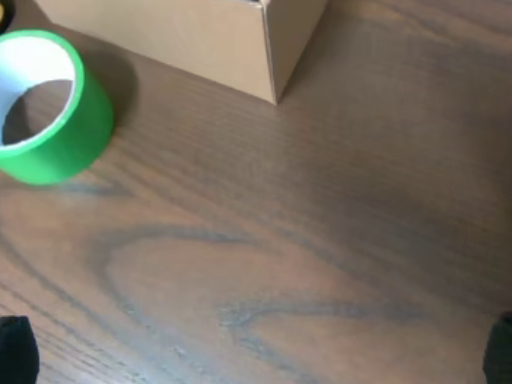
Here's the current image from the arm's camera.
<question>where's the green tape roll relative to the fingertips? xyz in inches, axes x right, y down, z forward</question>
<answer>(-6.1, -4.5, 8.7)</answer>
